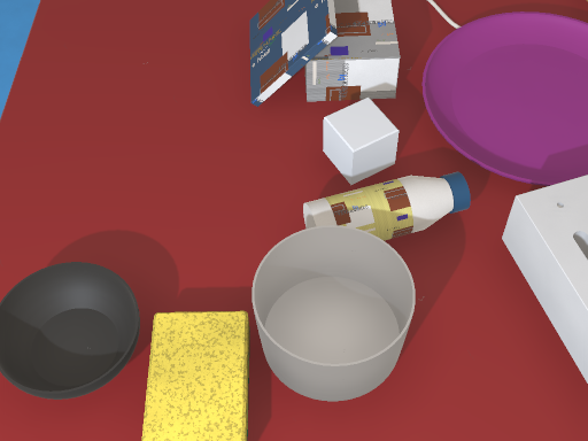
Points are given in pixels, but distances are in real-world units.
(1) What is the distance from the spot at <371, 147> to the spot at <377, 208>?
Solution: 6.2 centimeters.
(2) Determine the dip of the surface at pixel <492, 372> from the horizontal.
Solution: 0°.
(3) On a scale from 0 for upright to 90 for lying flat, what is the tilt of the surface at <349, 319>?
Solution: 90°.
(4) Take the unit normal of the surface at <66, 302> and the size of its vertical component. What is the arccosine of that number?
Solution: 39°.
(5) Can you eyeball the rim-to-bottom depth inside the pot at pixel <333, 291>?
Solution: 5.9 centimeters.
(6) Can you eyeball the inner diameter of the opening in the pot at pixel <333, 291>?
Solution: 10.4 centimeters.
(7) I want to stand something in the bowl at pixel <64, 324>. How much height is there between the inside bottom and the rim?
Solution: 3.2 centimeters.
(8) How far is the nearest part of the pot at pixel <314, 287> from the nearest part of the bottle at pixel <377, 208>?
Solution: 0.6 centimeters.
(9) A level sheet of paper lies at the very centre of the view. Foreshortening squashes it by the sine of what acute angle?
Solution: 54°.
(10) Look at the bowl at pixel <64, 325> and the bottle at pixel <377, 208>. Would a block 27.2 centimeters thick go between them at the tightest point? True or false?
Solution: False.
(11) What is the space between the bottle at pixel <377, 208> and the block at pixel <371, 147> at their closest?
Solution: 2.5 centimeters.
